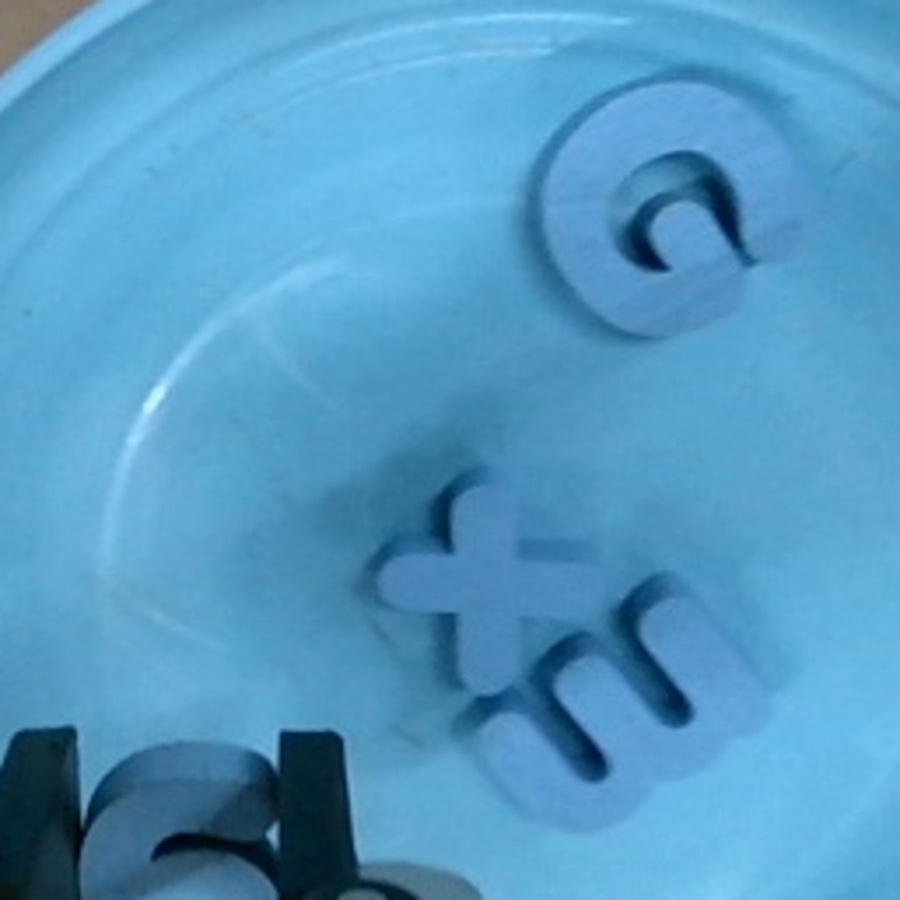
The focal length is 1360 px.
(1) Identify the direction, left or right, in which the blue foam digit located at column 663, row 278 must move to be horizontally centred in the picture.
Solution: left
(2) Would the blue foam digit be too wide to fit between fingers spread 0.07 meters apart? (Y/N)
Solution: N
